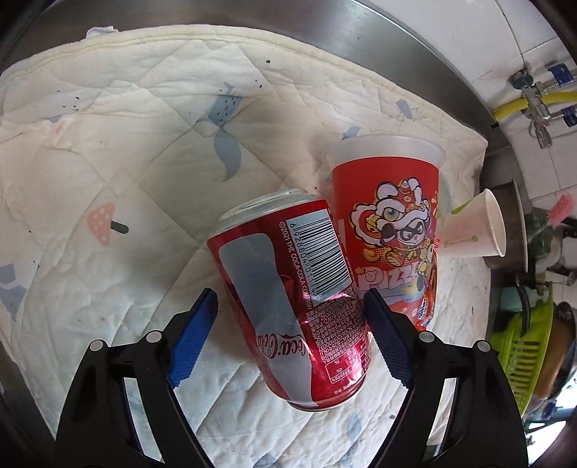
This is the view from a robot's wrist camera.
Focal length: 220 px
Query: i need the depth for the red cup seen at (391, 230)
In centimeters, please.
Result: 11.0
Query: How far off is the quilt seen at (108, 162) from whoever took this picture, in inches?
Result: 4.3
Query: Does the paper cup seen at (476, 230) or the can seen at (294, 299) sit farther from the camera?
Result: paper cup
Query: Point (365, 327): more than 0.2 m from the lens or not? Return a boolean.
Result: false
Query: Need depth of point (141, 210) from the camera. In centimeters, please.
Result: 11.8
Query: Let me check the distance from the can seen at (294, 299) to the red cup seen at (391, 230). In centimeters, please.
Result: 6.4
